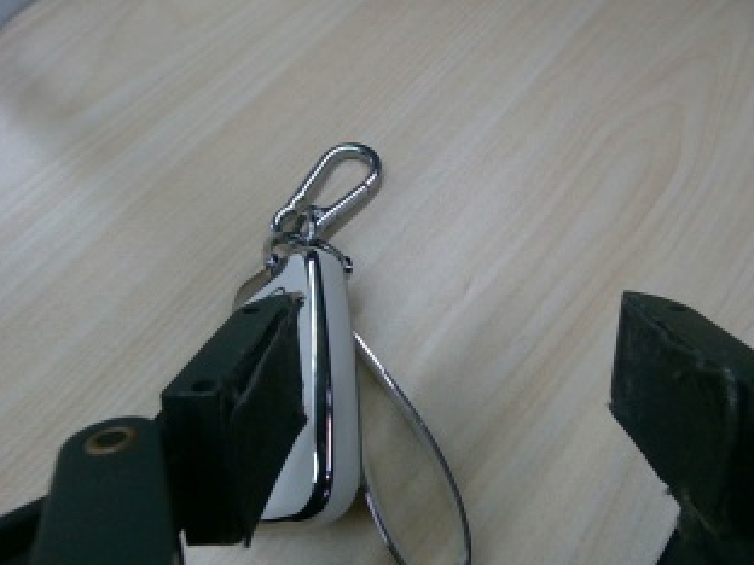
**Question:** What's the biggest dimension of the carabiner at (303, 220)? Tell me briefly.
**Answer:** Probably 1.6 inches.

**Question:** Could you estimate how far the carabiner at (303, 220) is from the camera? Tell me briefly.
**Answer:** Looks like 6.6 inches.

